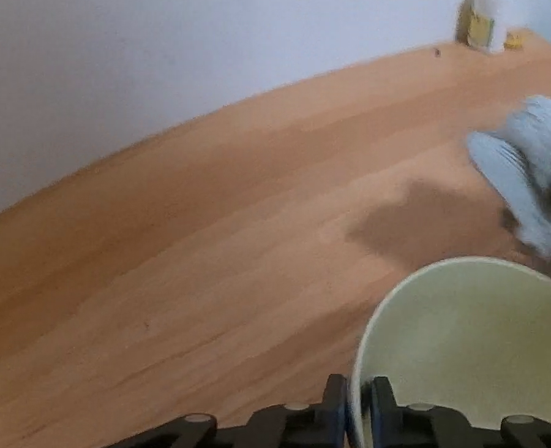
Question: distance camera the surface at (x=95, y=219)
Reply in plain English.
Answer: The range from the camera to the surface at (x=95, y=219) is 306 mm.

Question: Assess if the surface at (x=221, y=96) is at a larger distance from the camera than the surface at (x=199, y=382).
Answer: Yes

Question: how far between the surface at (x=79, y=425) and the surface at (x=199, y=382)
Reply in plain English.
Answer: The distance separating the surface at (x=79, y=425) and the surface at (x=199, y=382) is roughly 71 mm.

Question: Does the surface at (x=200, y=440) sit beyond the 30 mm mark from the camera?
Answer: Yes

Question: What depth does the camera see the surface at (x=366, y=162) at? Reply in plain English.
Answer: The photo places the surface at (x=366, y=162) at a depth of 318 mm.

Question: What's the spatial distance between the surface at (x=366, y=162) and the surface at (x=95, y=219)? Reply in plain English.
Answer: The vector from the surface at (x=366, y=162) to the surface at (x=95, y=219) has a length of 194 mm.

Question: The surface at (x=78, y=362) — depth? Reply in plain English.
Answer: From the lens, the surface at (x=78, y=362) is about 233 mm away.

